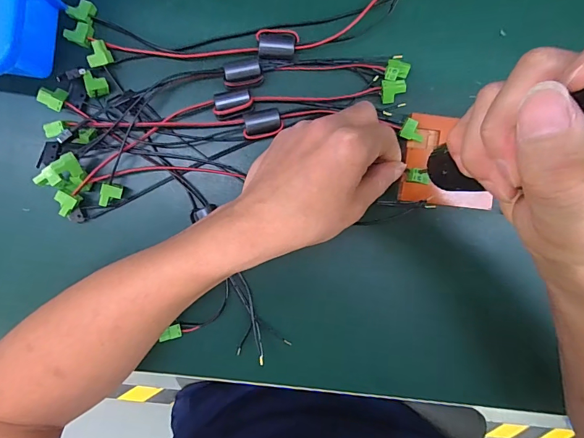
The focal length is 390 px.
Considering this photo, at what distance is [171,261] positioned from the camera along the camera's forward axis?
25.5 centimetres

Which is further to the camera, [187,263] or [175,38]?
[175,38]

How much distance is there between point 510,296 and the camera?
1.114 feet

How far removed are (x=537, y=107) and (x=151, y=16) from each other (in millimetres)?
291

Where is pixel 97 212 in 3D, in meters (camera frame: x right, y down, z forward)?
(-0.164, -0.005, 0.318)

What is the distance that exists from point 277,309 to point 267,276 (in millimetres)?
29

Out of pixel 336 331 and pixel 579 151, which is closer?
pixel 579 151

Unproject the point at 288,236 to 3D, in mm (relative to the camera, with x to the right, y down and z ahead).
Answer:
(-3, 11, 253)

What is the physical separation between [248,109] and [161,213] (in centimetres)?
11.4

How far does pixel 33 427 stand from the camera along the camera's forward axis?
0.258m

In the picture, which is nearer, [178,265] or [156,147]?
[178,265]

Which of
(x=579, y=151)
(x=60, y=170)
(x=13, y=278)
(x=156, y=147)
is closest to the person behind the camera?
(x=579, y=151)

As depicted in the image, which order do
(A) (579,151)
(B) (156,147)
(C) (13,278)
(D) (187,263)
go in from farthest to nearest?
(C) (13,278)
(B) (156,147)
(D) (187,263)
(A) (579,151)

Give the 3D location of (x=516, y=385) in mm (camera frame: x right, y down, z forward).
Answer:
(189, 141, 340)

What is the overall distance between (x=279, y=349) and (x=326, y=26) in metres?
0.271

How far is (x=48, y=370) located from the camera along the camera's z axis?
0.813 feet

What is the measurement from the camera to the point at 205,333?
32.5cm

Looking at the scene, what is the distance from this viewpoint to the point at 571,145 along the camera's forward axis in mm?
134

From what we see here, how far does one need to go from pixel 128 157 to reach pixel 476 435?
1.437 feet

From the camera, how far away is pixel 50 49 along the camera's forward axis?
0.957ft

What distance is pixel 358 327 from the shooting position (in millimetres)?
332

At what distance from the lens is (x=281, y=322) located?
0.326m
